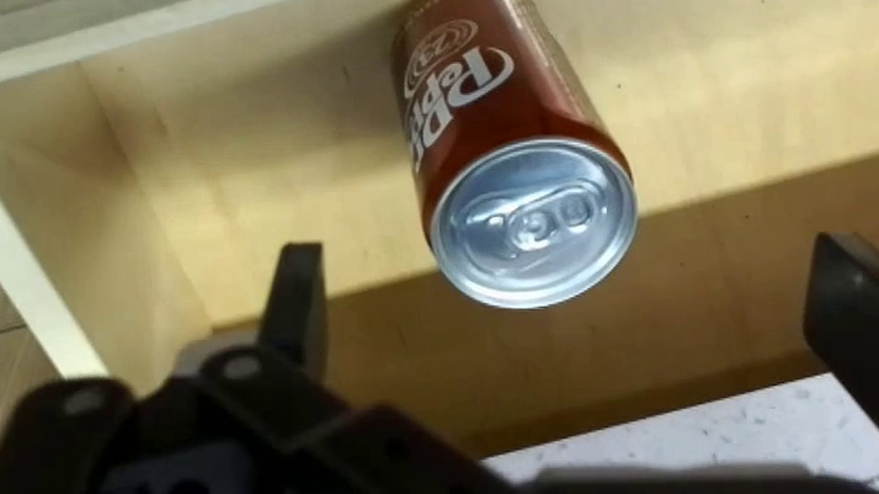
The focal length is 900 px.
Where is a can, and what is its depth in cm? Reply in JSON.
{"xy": [518, 161], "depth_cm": 22.5}
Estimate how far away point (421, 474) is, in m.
0.089
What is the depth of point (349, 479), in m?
0.089
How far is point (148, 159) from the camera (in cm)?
33.2
